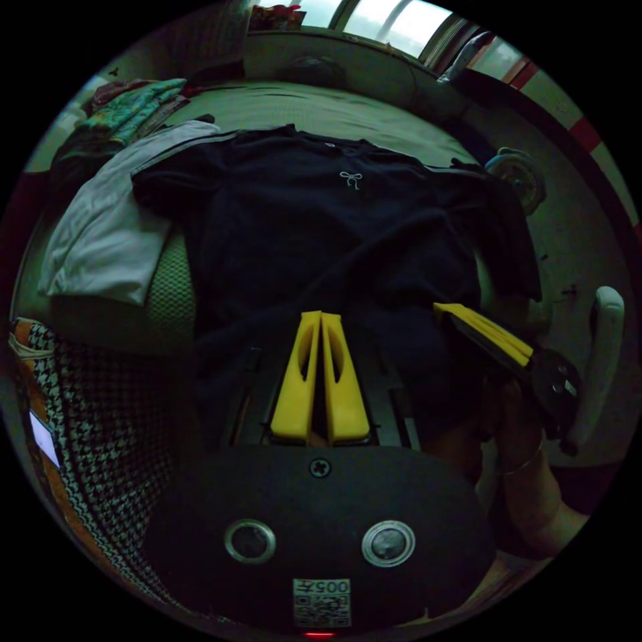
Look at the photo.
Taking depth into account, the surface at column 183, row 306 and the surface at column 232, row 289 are 73 mm apart.
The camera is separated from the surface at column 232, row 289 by 187 mm.
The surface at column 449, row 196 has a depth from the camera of 295 mm.
